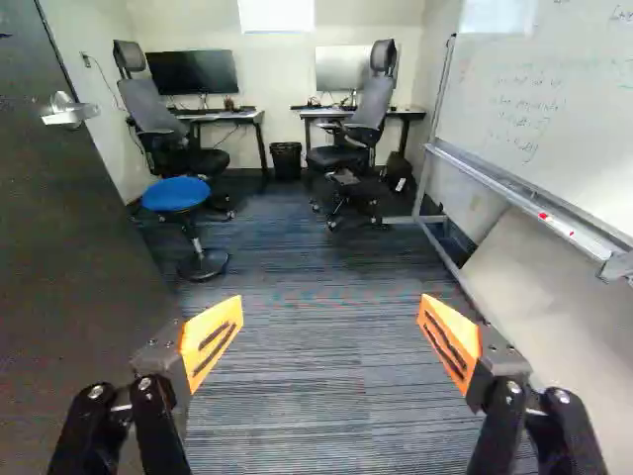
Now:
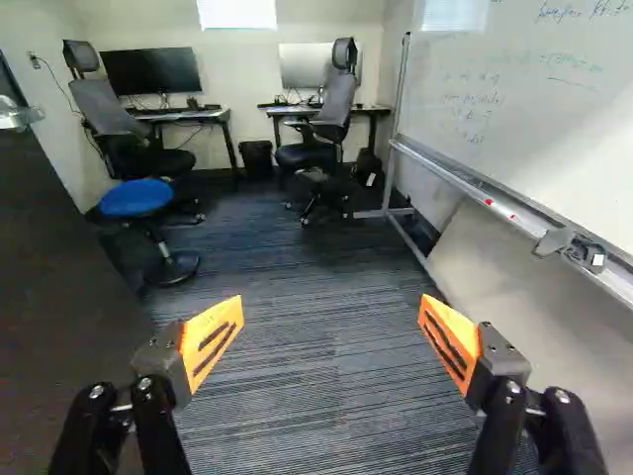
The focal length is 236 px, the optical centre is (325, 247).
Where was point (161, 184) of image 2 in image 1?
[197, 182]
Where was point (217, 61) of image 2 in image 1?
[254, 64]
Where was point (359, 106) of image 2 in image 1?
[393, 109]
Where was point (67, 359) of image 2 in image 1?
[109, 352]
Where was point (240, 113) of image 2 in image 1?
[274, 114]
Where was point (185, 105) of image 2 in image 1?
[222, 106]
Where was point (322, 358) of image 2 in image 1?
[348, 367]
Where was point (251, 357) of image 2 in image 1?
[276, 359]
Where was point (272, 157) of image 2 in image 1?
[301, 159]
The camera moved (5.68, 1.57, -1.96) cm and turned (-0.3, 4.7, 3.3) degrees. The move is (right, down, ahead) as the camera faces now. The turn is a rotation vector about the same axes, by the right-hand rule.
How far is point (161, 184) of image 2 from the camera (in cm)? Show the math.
Same point in image 1: (197, 182)
Lens distortion: small
With the camera's turn undone = (197, 182) rotated by (0.3, -4.7, -3.3) degrees = (167, 186)
Parallax in x = 167 − 161 = 6 px, too small to triangulate
Depth ≈ 126.0 cm
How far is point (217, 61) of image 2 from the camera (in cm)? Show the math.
Same point in image 1: (254, 64)
Lens distortion: small
With the camera's turn undone = (254, 64) rotated by (0.3, -4.7, -3.3) degrees = (221, 61)
Parallax in x = 221 − 217 = 4 px, too small to triangulate
Depth ≈ 231.1 cm
